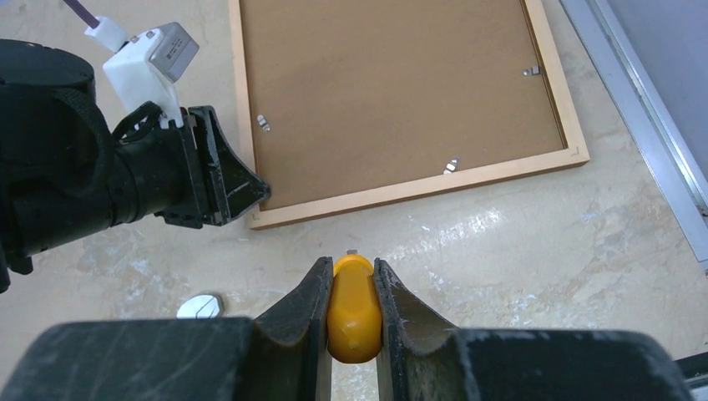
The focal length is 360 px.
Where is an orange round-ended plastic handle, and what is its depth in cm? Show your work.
Location: (355, 311)
Opposite edges: (328, 309), (379, 309)
Span in the image = 379 − 328 = 51 px
Actual span ≈ 1.4 cm
Depth = focal length × actual span ÷ span in the image = 360 × 1.4 ÷ 51 = 9.9 cm
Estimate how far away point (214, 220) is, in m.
0.301
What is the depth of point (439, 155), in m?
0.361
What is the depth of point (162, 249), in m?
0.414
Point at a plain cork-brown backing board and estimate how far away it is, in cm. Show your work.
Location: (389, 89)
Opposite edges: (238, 114), (566, 85)
Span in the image = √((566 − 238)² + (114 − 85)²) = 329 px
Actual span ≈ 34.0 cm
Depth = focal length × actual span ÷ span in the image = 360 × 34.0 ÷ 329 = 37.2 cm
